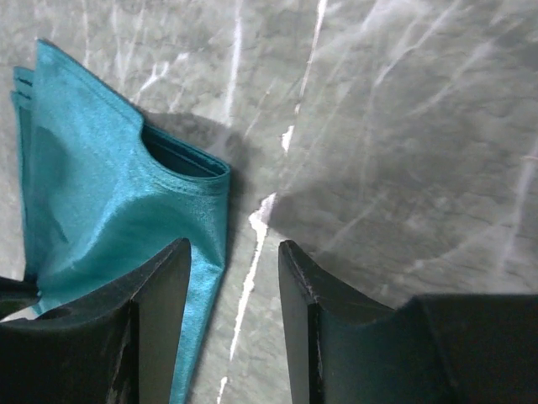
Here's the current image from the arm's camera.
jaw tip to the cloth @ (127,189) distance - 90 millimetres
